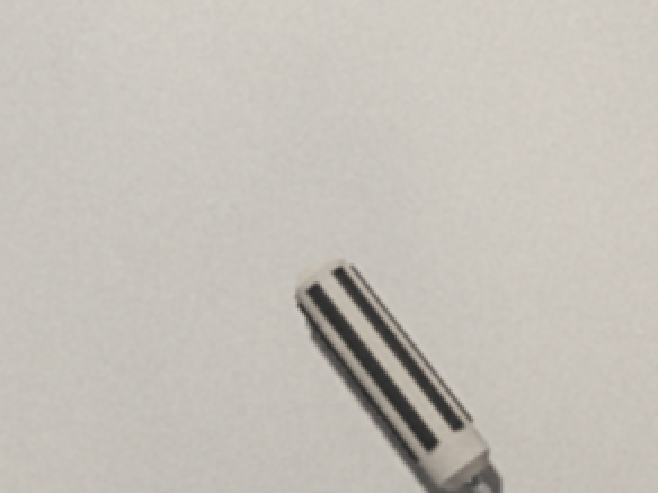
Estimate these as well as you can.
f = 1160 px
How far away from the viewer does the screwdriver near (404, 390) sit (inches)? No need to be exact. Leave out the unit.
10
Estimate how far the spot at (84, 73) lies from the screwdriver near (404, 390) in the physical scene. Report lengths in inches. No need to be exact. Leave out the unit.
5
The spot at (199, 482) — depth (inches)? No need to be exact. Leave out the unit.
11
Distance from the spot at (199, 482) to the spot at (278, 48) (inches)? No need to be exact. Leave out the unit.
4
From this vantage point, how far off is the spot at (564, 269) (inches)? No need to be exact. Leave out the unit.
11
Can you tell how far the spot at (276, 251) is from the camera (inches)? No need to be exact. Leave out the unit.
11
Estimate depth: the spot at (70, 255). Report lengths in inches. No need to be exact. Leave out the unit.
11
